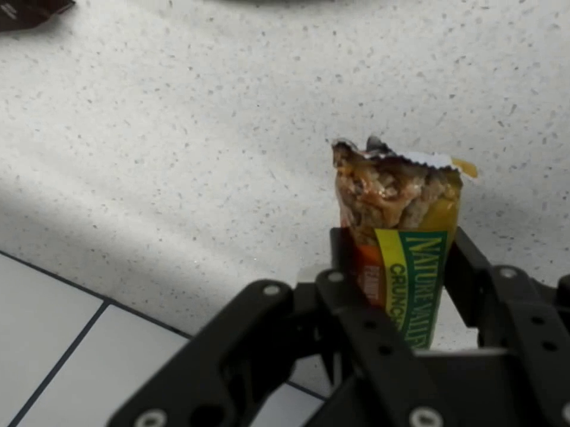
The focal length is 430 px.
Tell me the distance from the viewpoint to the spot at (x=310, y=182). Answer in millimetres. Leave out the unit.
252

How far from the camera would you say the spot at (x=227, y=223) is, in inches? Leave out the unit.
11.2

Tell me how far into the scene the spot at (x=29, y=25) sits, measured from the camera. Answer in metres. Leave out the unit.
0.218

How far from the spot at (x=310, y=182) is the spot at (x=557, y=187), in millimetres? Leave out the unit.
133

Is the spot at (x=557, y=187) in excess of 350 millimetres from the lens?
No

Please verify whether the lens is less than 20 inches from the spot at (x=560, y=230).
Yes

